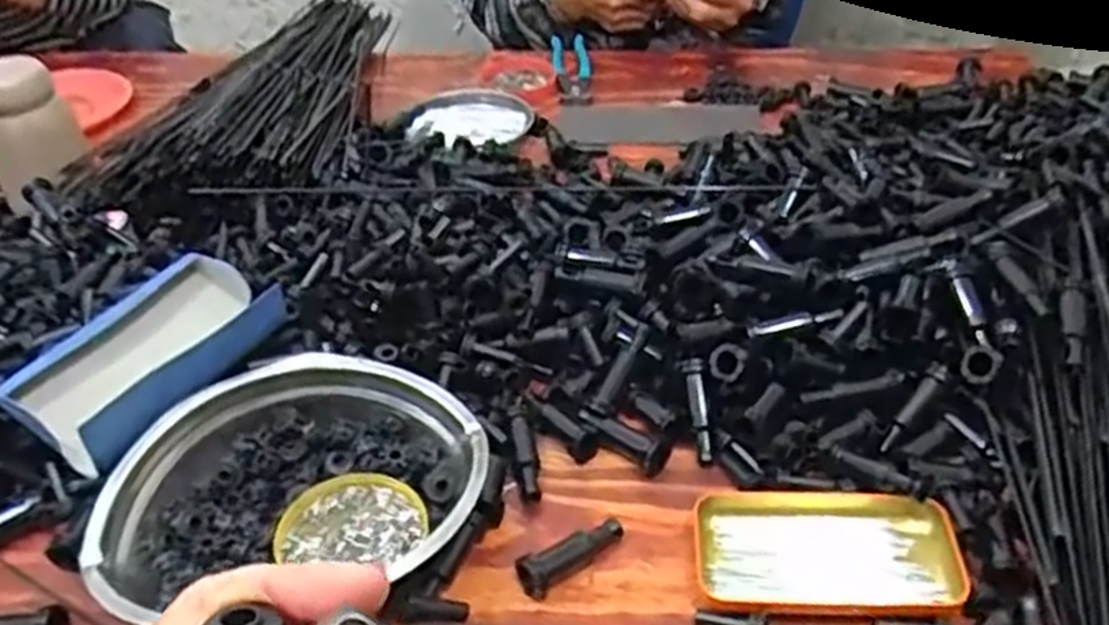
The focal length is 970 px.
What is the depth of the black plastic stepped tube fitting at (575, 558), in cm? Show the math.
Opposite edges: (519, 580), (624, 532)
True size across the view ≈ 6.7 cm
Size in pixels = √((624 - 519)² + (580 - 532)²) = 115 px
Distance = focal length × true size / size in pixels = 970 × 6.7 / 115 = 56.5 cm
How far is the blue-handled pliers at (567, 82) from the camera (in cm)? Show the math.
Opposite edges: (576, 34), (580, 104)
True size across the view ≈ 7.8 cm
Size in pixels = √((580 - 576)² + (104 - 34)²) = 70 px
Distance = focal length × true size / size in pixels = 970 × 7.8 / 70 = 108.1 cm
